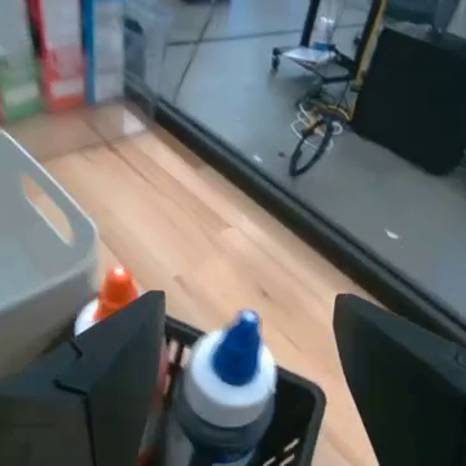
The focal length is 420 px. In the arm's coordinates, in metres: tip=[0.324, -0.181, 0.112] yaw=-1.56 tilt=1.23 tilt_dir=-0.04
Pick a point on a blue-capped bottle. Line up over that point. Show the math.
Blue-capped bottle: pixel (227, 360)
Where the gripper would land: (247, 341)
Gap right in the picture ≈ -0.005 m
Gap up in the picture ≈ -0.001 m
Picture right, in the arm's axes = (cos(yaw), sin(yaw)) = (cos(-1.56), sin(-1.56)) = (0.011, -1.000)
Picture up, in the arm's axes = (-sin(yaw), cos(yaw)) = (1.000, 0.011)
Move = gap right · picture right + gap up · picture up = -0.005 · (0.011, -1.000) + (-0.001) · (1.000, 0.011) = (-0.001, 0.005) m
New position = tip + move = (0.324, -0.181) + (-0.001, 0.005) = (0.323, -0.176) m
Length of the move = √((-0.001)² + 0.005²) = 0.005 m
Lined up before the move (within 0.02 m)? 0.005 < 0.02, so yes
